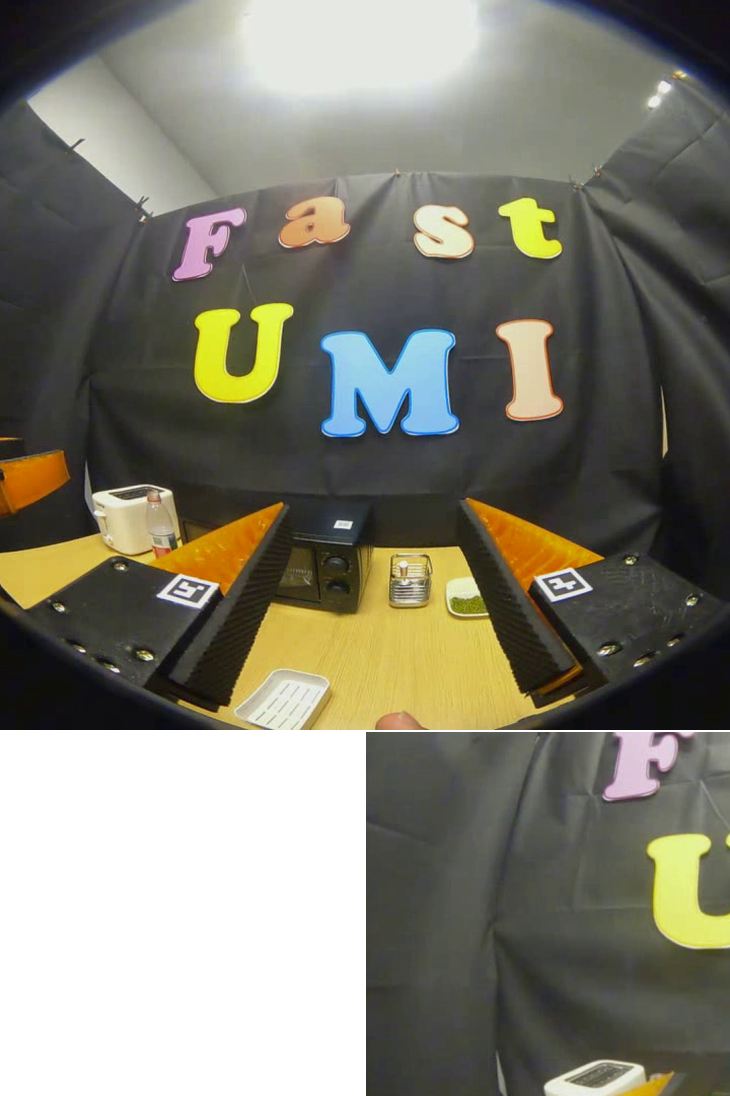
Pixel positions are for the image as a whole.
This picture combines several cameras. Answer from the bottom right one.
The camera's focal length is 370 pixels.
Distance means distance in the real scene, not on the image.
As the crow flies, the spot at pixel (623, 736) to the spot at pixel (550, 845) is 56cm.
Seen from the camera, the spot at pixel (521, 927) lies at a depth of 112cm.
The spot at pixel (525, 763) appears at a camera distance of 134cm.
